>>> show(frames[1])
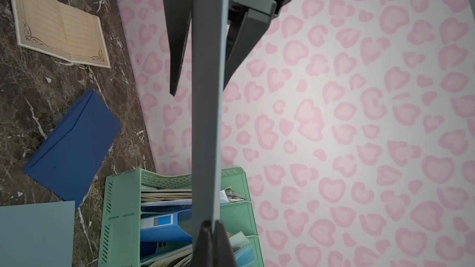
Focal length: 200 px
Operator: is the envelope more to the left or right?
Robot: left
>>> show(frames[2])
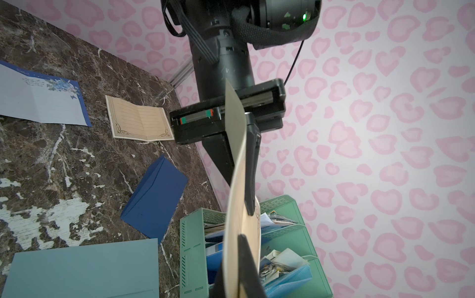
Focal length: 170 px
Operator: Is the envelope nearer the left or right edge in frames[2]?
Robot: left
